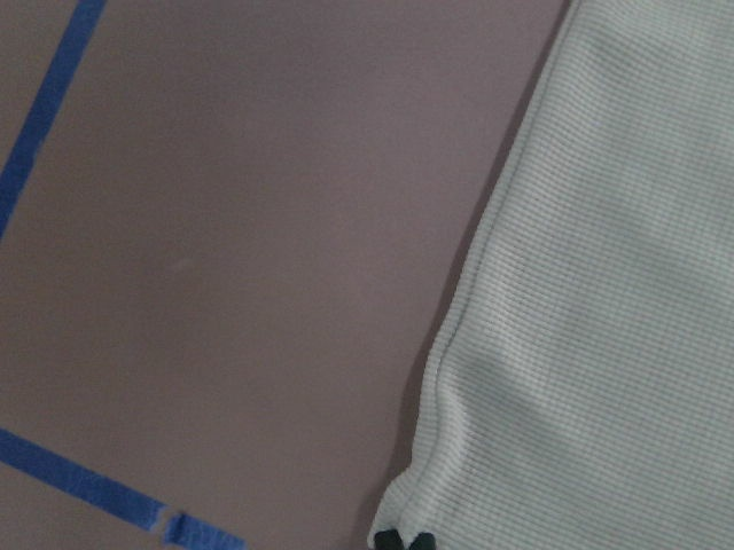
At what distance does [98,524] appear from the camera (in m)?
0.17

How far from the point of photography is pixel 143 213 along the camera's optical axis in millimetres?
172

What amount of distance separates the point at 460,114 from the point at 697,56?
7.8cm

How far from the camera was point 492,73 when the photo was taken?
0.549 ft

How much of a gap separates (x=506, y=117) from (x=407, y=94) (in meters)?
0.03

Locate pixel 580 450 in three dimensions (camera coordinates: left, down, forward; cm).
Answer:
(-6.3, 5.1, 15.9)

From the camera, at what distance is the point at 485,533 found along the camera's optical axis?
0.522 ft

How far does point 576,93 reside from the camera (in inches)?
6.55

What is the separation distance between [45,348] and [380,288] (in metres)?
0.11

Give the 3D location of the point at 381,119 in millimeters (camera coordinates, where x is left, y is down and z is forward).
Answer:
(-4, -50, 169)

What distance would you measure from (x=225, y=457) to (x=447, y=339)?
0.08 metres

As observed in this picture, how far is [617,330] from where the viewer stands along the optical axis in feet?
0.53

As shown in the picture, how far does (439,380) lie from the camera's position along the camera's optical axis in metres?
0.16

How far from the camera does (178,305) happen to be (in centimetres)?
16.9

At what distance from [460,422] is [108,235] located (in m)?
0.13

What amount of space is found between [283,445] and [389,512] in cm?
3.8

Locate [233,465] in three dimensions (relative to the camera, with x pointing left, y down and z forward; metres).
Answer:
(0.041, 0.058, 0.164)

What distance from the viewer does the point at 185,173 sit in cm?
17.3
